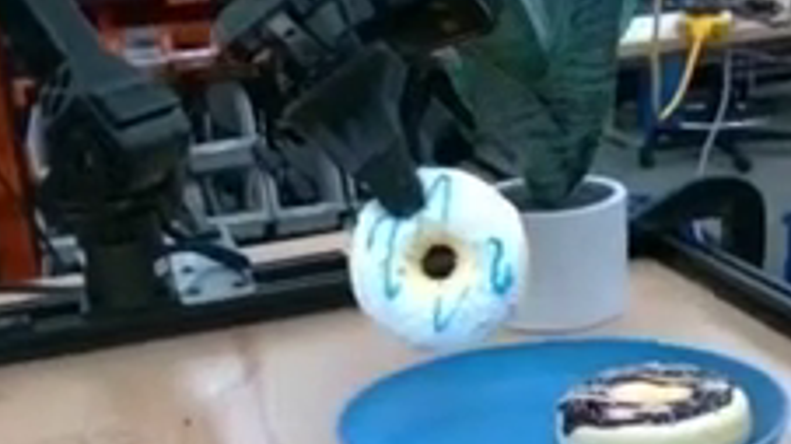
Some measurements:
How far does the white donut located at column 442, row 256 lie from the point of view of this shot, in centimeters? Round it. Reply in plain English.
The camera is separated from the white donut located at column 442, row 256 by 52 cm.
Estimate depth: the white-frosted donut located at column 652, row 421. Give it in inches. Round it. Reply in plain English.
From the lens, the white-frosted donut located at column 652, row 421 is about 18 in away.
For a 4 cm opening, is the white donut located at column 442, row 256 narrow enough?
No.
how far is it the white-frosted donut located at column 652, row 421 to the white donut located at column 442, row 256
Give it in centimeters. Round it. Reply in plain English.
As the crow flies, the white-frosted donut located at column 652, row 421 to the white donut located at column 442, row 256 is 12 cm.
